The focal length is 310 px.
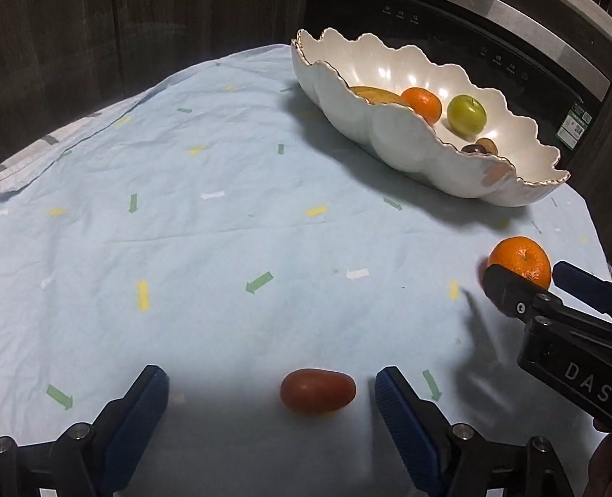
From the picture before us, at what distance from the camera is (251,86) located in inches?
11.14

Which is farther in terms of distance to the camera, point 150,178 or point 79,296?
point 150,178

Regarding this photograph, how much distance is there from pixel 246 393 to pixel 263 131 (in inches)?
7.65

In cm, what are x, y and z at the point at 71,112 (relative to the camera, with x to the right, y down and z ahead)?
(-30.9, -20.4, 29.7)

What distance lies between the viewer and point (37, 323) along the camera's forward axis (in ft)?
0.335

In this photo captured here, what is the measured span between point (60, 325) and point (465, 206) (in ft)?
0.923

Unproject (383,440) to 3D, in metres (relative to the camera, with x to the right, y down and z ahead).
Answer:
(0.034, 0.077, 0.105)

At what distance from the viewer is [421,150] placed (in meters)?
0.170

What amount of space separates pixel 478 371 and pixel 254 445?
0.119 m

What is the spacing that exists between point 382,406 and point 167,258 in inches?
4.74

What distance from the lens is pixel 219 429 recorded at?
0.318 feet

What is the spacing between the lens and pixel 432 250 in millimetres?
182

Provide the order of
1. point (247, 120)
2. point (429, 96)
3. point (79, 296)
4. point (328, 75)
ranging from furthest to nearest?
point (429, 96)
point (247, 120)
point (328, 75)
point (79, 296)

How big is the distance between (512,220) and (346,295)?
19.6cm

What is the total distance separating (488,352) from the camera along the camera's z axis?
14.2 centimetres

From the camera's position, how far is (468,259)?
0.610 feet

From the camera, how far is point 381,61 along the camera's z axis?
12.69 inches

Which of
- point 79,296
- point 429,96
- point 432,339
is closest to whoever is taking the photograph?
point 79,296

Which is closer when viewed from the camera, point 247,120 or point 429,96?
point 247,120

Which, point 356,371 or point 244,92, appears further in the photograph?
point 244,92

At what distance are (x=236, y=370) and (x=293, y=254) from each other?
0.067 metres

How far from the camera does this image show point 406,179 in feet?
0.742

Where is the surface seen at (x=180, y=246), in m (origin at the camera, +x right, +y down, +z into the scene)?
(-0.064, -0.002, 0.147)
